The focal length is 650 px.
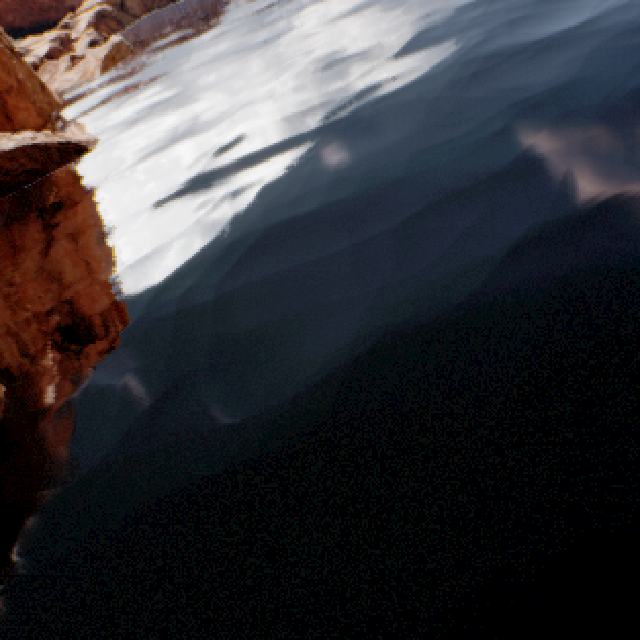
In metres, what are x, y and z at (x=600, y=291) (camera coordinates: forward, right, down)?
(10.75, 4.70, -0.49)

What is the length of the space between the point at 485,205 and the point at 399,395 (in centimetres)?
602

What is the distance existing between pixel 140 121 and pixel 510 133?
82.7 feet

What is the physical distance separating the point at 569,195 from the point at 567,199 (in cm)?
17

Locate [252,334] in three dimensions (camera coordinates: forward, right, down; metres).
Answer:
(13.92, -1.40, 0.28)

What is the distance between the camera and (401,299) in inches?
503

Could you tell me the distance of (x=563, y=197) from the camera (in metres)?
13.6

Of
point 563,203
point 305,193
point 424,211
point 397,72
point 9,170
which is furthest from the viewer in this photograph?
point 9,170

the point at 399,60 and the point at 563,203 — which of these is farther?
the point at 399,60

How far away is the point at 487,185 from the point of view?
15296 mm

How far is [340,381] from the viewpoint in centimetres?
1145

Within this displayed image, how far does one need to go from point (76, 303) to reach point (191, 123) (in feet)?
51.7

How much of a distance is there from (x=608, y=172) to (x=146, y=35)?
242 feet

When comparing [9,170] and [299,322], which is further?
[9,170]

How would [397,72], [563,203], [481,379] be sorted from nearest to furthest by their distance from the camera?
[481,379]
[563,203]
[397,72]

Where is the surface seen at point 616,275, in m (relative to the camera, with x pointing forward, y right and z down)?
(10.93, 5.07, -0.77)

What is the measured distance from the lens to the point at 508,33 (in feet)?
79.9

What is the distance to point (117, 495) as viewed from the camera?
1131 centimetres

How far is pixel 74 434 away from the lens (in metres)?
13.3

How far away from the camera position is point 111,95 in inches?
1903

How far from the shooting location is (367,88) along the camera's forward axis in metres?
25.3

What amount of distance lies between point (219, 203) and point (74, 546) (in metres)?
12.7

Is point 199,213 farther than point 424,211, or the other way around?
point 199,213
